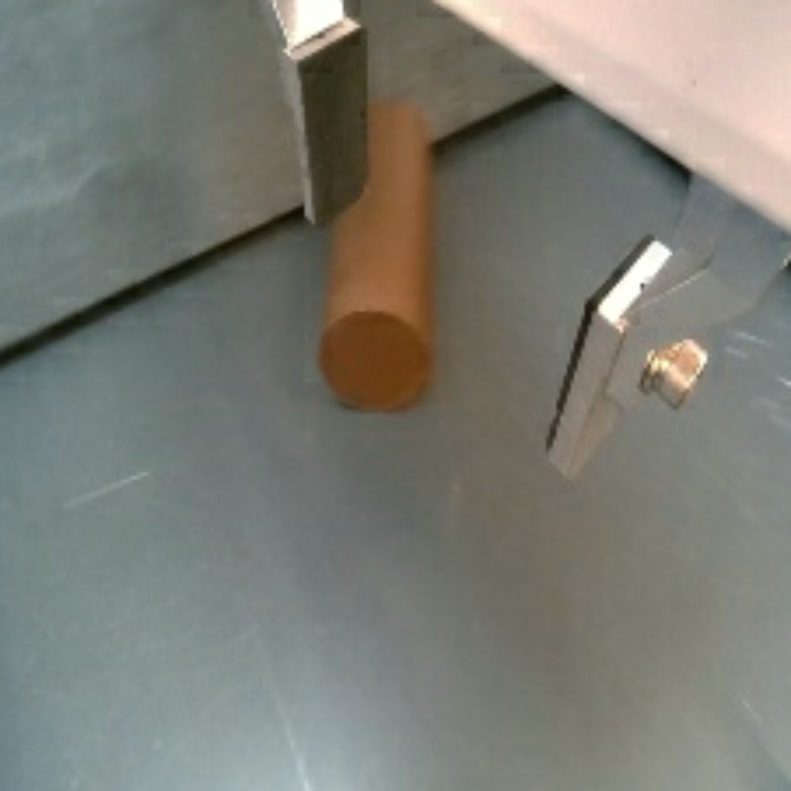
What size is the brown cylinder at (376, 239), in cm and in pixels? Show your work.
True span ≈ 12.0 cm
Endpoints: (376, 106), (376, 407)
Apparent span = 407 - 106 = 301 px
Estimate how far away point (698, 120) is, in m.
0.065
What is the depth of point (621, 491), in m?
0.191
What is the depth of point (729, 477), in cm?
19.3
